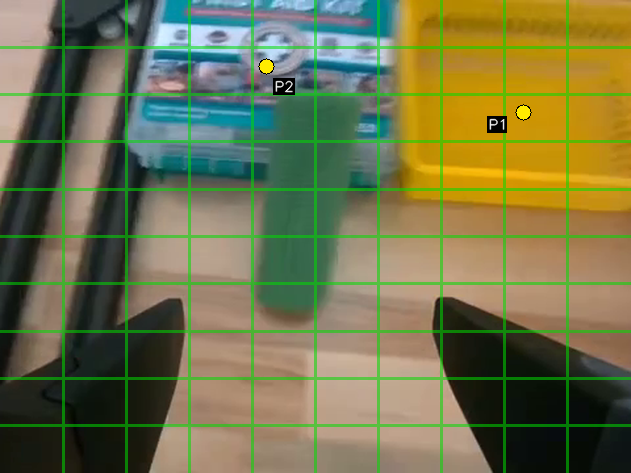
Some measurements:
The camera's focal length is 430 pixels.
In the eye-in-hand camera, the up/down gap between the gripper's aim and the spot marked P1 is 1.6 inches up.
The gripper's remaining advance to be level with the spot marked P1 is 7.2 inches.
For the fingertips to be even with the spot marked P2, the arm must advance 6.0 inches.
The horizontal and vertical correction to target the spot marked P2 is 0.6 inches to the left and 2.6 inches up.
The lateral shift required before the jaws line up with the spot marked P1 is 5.7 inches to the right.
